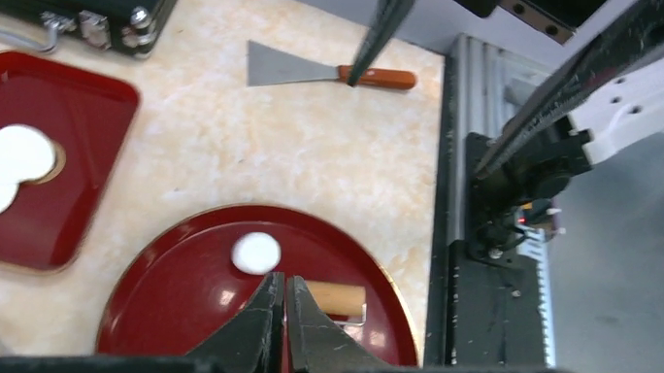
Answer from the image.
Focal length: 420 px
To line up with the wooden roller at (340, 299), the gripper should sidestep right.
Measured along the camera's axes, the move that sends the dough at (256, 251) to where the wooden roller at (340, 299) is comes to 8.2 cm to the right, 4.7 cm down and 1.6 cm back.
